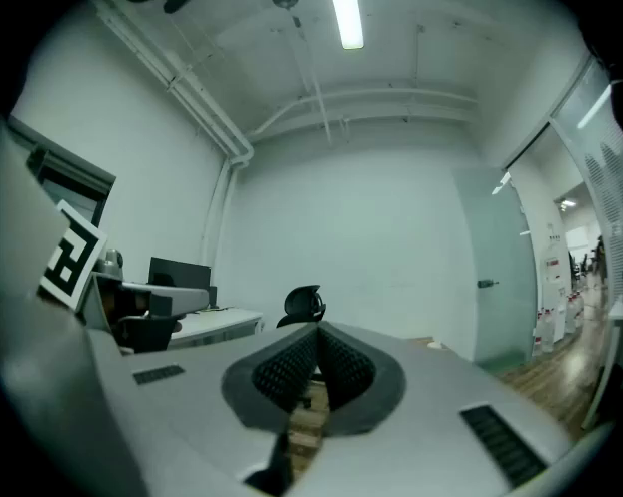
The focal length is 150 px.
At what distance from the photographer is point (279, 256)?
1.843m

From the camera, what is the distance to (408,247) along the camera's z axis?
4.828ft

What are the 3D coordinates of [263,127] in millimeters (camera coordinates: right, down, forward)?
(-676, -1675, 1724)

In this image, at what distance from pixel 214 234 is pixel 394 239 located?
87.57 inches

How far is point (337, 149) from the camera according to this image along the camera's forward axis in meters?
1.988

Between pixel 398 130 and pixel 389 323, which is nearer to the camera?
pixel 389 323

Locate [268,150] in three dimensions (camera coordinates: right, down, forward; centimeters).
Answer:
(-77.0, -172.8, 235.7)

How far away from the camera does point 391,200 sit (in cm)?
162.4

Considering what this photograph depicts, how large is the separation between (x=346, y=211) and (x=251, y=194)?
58.27 inches

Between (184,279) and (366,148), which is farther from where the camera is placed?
(366,148)

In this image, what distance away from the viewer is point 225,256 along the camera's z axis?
6.663 ft

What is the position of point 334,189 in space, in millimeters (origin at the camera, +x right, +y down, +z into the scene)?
(293, -753, 1848)

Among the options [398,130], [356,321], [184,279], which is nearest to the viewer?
[184,279]

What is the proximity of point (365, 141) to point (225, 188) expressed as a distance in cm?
220.3

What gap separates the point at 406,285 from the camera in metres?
1.406

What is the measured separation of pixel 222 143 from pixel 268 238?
1539mm

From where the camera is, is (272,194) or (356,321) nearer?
(356,321)

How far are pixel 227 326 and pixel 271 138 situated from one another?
118.67 inches

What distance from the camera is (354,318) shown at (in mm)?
1481

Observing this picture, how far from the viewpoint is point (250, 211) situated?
6.939 ft

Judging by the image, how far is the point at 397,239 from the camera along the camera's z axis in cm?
152.3

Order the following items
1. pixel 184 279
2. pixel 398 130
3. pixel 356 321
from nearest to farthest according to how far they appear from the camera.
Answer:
pixel 184 279 → pixel 356 321 → pixel 398 130

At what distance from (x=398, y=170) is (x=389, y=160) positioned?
202mm
